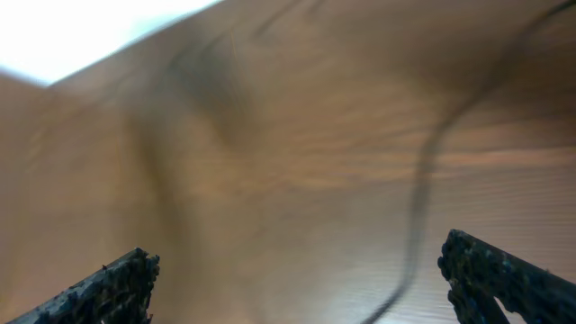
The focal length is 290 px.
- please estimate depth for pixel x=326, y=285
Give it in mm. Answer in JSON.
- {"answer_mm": 334}
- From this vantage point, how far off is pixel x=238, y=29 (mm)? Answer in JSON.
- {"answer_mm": 482}
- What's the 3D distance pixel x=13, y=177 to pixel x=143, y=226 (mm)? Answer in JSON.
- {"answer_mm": 514}
